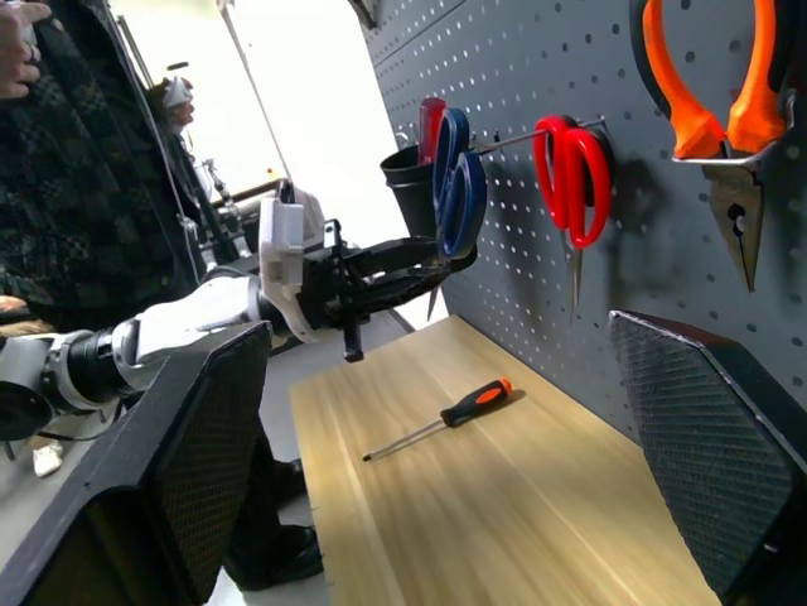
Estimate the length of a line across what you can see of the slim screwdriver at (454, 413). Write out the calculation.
Actual span ≈ 17.4 cm
Opposite edges: (369, 460), (510, 384)
Apparent span = √((510 - 369)² + (460 - 384)²) = 160 px
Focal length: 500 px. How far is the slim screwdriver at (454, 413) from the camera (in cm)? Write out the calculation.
Depth = focal length × actual span / apparent span = 500 × 17.4 / 160 = 54.4 cm
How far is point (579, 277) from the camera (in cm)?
37.7
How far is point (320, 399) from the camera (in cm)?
68.5
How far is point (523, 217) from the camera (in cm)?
45.9
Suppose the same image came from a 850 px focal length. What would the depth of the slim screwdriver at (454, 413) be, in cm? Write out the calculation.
Depth = focal length × actual span / apparent span = 850 × 17.4 / 160 = 92.4 cm
